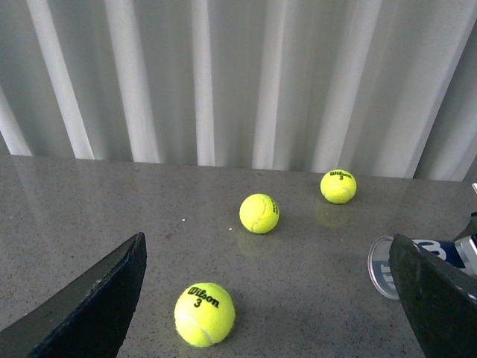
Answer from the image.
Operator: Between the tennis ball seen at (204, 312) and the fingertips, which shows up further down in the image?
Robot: The tennis ball seen at (204, 312).
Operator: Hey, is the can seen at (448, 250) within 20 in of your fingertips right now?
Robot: Yes.
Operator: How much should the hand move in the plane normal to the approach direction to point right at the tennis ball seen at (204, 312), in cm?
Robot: 4.4 cm left; 20.6 cm down.
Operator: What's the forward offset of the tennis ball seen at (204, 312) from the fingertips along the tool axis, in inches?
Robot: 5.0 in.
